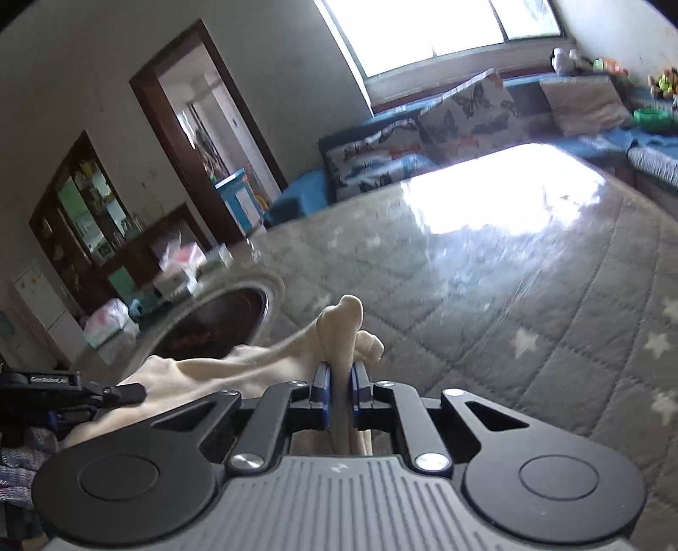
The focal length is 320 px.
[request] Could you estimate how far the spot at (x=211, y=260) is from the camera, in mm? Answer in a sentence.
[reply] The spot at (x=211, y=260) lies at roughly 653 mm from the camera.
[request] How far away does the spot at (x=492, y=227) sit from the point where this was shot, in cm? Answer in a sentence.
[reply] The spot at (x=492, y=227) is at a depth of 31.8 cm.
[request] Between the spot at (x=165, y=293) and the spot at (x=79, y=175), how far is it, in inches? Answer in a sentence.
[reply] The distance of the spot at (x=79, y=175) from the spot at (x=165, y=293) is about 133.4 in.
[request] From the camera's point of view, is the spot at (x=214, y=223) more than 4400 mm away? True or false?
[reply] false
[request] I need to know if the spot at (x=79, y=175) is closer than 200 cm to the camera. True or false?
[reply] false
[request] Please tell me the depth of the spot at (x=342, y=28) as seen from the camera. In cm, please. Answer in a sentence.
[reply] The spot at (x=342, y=28) is at a depth of 205.4 cm.
